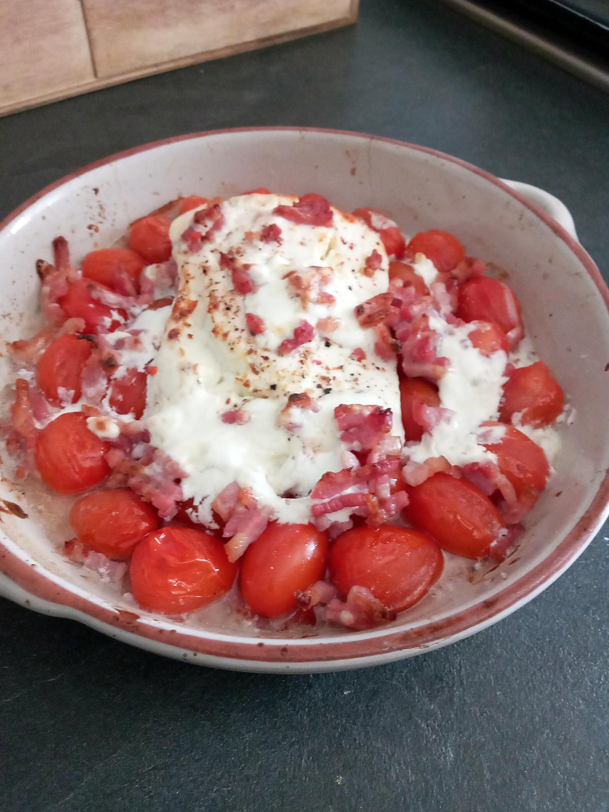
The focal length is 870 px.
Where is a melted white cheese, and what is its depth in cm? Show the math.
Location: (254, 363)
Edges: (208, 519), (293, 200)
Size in pixels = √((293 - 208)² + (519 - 200)²) = 330 px
Actual size ≈ 11.0 cm
Distance from the camera = focal length × actual size / size in pixels = 870 × 11.0 / 330 = 29.0 cm
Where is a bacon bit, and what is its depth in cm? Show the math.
Location: (359, 611)
Edges: (326, 609), (396, 613)
Size in pixels = √((396 - 326)² + (613 - 609)²) = 70 px
Actual size ≈ 2.0 cm
Distance from the camera = focal length × actual size / size in pixels = 870 × 2.0 / 70 = 24.9 cm
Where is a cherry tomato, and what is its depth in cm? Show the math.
Location: (386, 564)
Edges: (330, 556), (441, 570)
Size in pixels = √((441 - 330)² + (570 - 556)²) = 112 px
Actual size ≈ 3.3 cm
Distance from the camera = focal length × actual size / size in pixels = 870 × 3.3 / 112 = 25.6 cm
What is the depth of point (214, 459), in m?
0.27
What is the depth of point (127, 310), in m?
0.33
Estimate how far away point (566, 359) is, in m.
0.31
